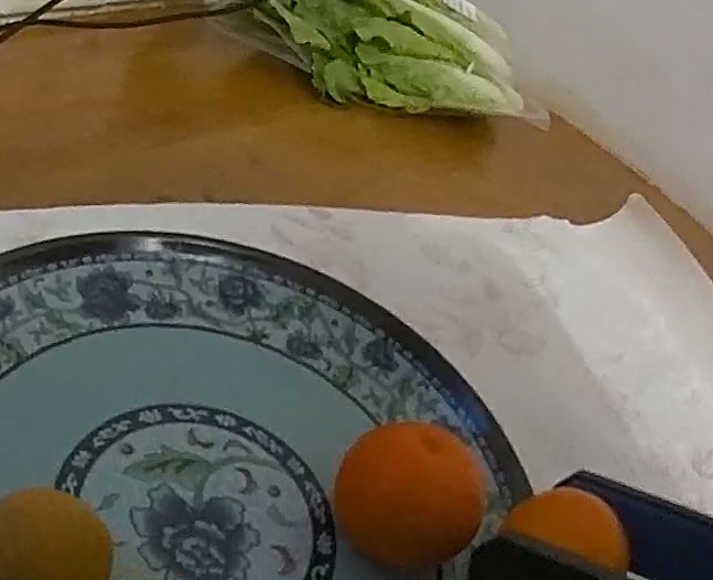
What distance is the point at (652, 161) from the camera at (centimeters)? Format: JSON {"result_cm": 60.3}
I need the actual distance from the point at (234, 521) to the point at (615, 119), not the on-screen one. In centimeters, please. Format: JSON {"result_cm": 59.0}
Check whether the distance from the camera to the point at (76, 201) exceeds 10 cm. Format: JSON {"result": true}
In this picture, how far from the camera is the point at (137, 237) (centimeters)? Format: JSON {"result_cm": 19.4}
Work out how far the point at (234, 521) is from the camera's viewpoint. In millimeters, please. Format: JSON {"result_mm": 146}
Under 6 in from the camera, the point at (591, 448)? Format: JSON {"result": false}
